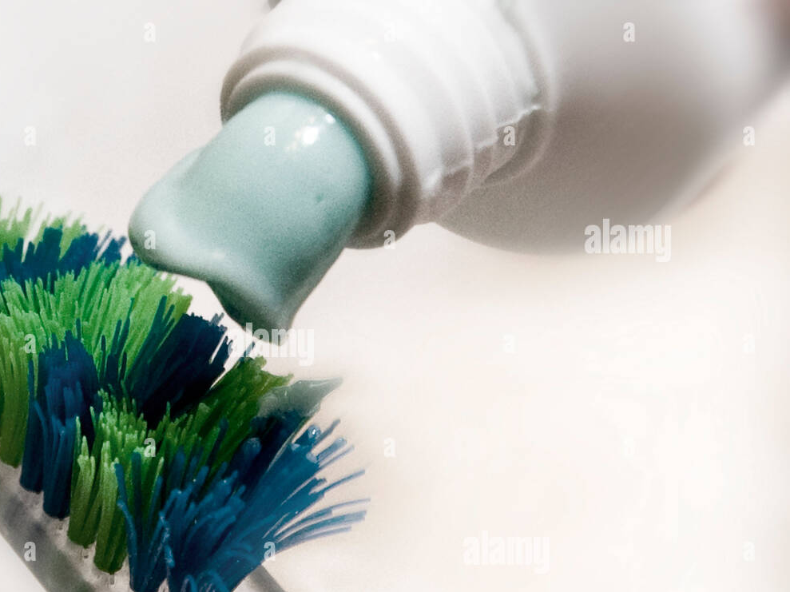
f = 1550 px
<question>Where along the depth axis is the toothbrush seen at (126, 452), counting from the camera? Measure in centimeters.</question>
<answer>9.2 centimeters</answer>
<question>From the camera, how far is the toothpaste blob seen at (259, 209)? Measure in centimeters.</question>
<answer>8.1 centimeters</answer>
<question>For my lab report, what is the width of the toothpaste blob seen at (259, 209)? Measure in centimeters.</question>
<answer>0.9 centimeters</answer>
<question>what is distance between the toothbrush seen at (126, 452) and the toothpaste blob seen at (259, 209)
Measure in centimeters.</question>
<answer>1.9 centimeters</answer>
